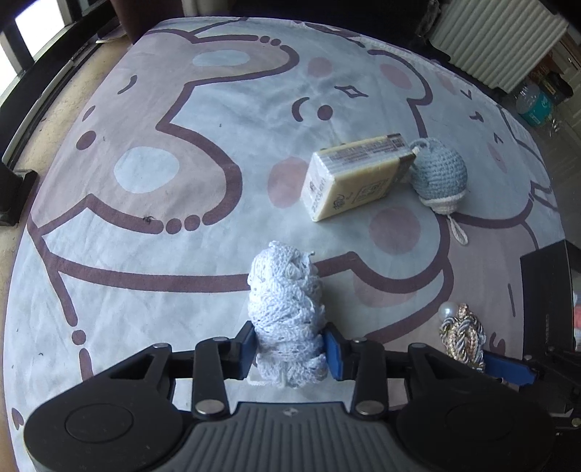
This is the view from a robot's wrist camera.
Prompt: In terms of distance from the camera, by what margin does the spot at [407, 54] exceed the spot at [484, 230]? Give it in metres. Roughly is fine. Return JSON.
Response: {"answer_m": 0.05}

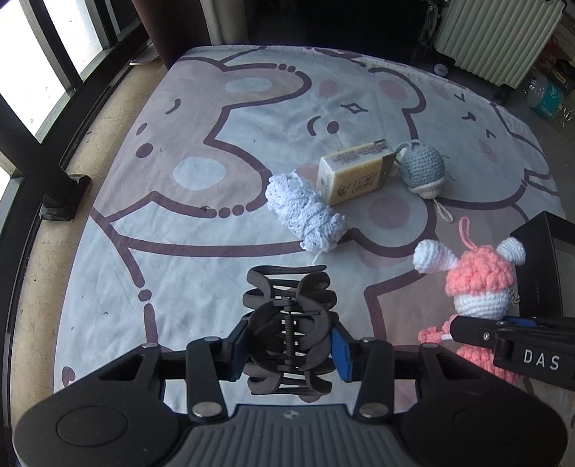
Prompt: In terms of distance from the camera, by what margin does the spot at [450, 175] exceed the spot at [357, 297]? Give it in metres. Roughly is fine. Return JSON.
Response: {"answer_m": 0.07}

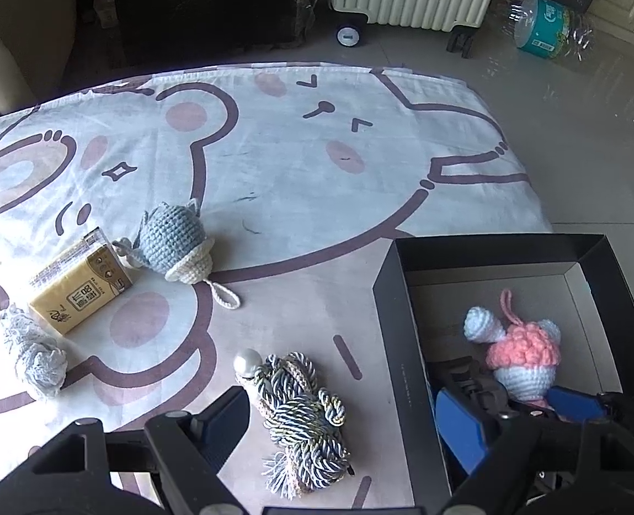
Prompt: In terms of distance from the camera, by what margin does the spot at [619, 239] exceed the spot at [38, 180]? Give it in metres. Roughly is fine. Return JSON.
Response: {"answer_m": 0.25}

